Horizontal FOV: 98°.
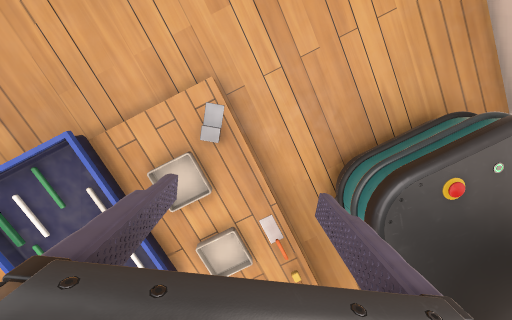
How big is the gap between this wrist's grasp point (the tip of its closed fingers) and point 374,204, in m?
0.380

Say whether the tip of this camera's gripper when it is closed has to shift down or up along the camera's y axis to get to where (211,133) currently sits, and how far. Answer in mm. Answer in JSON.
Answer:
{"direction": "up", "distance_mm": 103}

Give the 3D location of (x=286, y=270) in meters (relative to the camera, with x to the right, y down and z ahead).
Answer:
(0.099, 0.359, 0.726)

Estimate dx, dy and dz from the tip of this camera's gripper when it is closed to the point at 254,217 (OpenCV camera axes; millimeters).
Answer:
(2, 141, 472)

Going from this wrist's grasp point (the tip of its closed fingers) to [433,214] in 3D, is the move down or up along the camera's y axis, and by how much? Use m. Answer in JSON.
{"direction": "down", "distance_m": 0.082}

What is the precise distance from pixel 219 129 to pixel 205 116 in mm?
56

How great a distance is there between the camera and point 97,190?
62.0 centimetres

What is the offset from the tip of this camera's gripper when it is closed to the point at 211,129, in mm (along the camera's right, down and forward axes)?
(-110, -113, 380)

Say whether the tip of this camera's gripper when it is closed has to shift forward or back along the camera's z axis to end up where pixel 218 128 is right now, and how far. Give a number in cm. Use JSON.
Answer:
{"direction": "forward", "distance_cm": 38.1}

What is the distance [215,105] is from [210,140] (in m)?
0.095

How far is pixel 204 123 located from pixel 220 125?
43mm

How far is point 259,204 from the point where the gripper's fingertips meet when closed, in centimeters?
47.5

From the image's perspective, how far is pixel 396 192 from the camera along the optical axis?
1.500ft

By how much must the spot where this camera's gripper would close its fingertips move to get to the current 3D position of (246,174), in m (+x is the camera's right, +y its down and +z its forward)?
(-0.021, 0.009, 0.441)

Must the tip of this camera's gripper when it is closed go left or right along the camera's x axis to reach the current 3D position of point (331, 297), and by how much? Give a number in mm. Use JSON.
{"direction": "right", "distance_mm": 30}

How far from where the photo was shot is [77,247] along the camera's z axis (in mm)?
89

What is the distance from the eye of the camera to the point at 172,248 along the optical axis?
682mm

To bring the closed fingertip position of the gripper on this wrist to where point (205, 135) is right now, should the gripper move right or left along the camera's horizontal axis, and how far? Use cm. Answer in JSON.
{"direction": "left", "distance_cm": 12.6}

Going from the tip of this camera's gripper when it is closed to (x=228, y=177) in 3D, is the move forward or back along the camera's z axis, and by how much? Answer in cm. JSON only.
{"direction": "forward", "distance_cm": 43.9}

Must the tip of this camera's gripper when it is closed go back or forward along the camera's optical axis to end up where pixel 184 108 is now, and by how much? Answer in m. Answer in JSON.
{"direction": "forward", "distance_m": 0.389}
